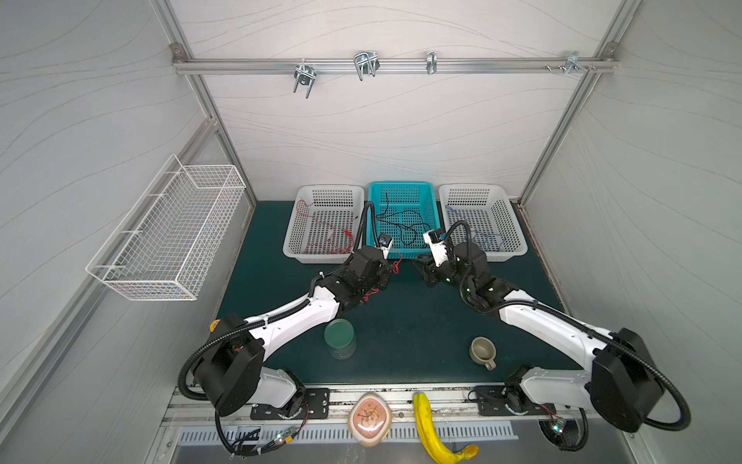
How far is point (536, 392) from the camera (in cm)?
63.0
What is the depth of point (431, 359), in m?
0.829
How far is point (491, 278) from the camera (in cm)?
65.2
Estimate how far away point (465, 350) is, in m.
0.838
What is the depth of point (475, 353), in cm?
79.6
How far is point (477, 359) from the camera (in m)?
0.795
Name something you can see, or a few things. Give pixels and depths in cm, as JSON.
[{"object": "blue cable", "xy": [501, 247], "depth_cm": 107.5}, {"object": "red cable in basket", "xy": [349, 234], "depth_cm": 111.8}, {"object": "pink round toy dish", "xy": [371, 417], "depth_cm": 70.6}, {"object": "beige ceramic mug", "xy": [483, 349], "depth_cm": 84.2}, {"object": "yellow banana", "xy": [425, 424], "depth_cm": 67.4}, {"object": "green cylindrical container", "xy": [339, 338], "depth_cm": 75.8}]
